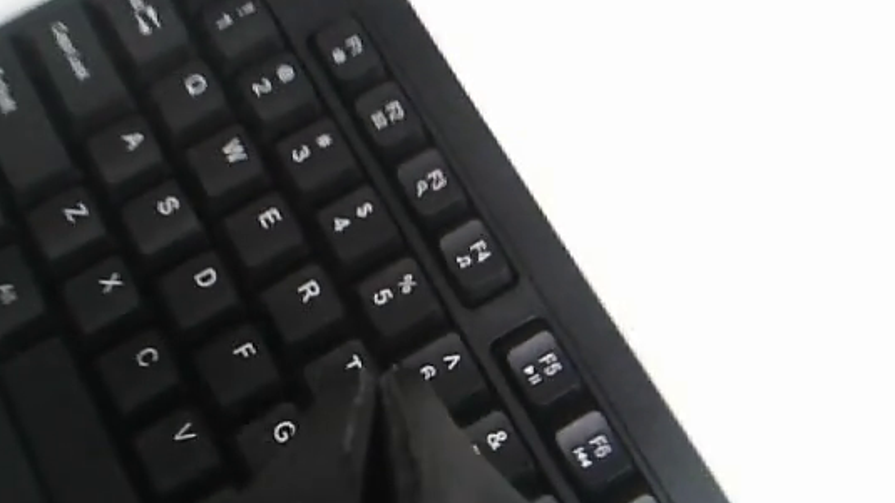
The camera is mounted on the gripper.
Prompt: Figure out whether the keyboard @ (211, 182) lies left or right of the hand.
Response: Left

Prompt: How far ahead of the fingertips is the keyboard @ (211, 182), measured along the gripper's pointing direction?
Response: 0.080 m

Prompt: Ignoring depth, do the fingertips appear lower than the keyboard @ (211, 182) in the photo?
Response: Yes

